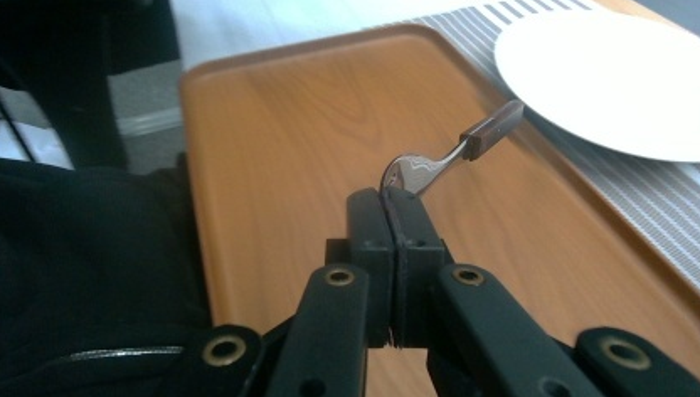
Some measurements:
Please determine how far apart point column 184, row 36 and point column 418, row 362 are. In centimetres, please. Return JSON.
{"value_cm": 39.5}

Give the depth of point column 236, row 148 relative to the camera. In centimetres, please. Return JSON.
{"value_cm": 29.0}

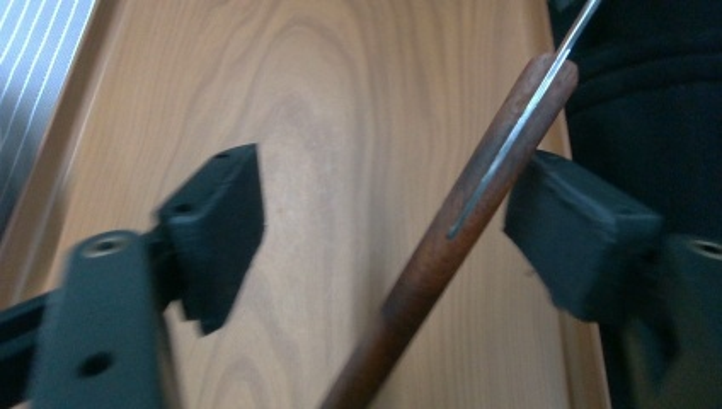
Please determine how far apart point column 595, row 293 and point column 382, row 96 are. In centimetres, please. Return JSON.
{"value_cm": 14.5}

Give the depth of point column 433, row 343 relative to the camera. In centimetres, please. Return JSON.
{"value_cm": 15.2}

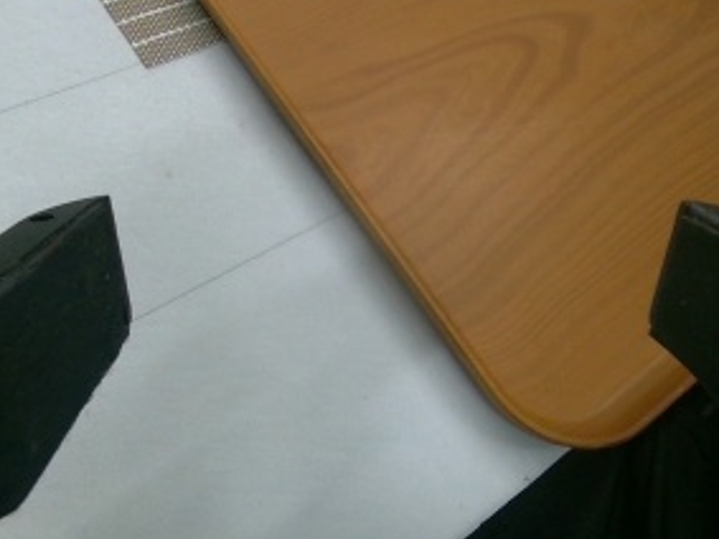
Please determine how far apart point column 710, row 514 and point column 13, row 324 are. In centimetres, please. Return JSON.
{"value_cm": 19.6}

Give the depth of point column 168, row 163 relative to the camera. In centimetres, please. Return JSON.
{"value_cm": 19.2}

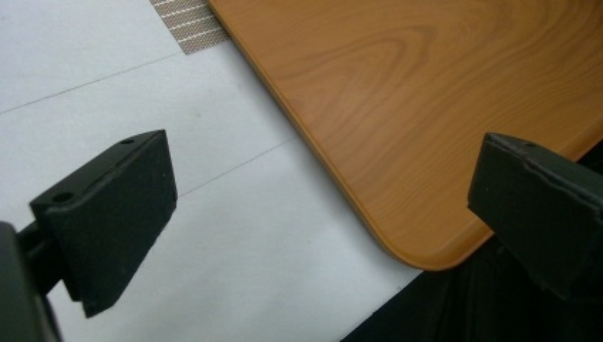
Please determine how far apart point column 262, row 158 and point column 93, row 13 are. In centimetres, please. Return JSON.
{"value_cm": 15.5}

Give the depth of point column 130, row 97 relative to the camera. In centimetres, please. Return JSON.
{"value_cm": 18.6}

